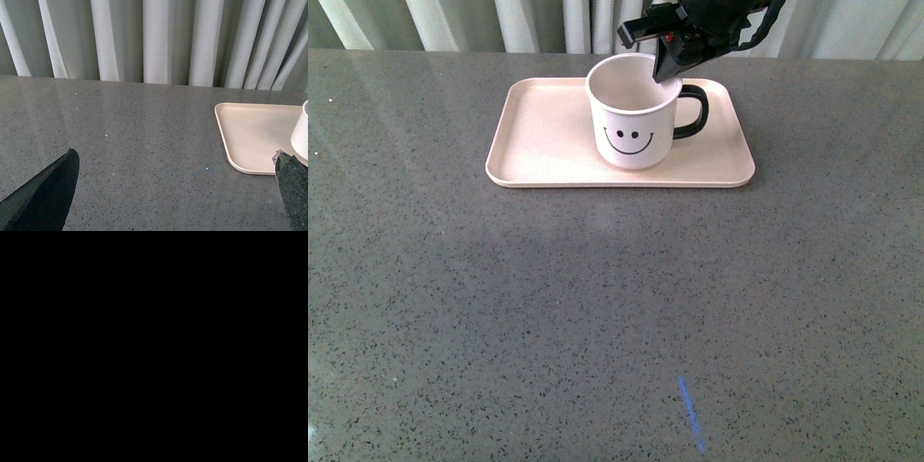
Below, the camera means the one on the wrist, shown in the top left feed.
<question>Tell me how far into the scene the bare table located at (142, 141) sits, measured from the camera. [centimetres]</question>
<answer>Approximately 47.8 centimetres</answer>
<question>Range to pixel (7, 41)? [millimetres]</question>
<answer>Approximately 651 millimetres</answer>
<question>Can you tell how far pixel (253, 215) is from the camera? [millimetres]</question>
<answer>Approximately 348 millimetres</answer>
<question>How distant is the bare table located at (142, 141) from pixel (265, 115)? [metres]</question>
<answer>Approximately 0.299 metres</answer>
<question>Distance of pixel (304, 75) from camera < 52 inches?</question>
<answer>Yes</answer>
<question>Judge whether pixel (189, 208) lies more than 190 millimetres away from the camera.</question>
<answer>Yes</answer>
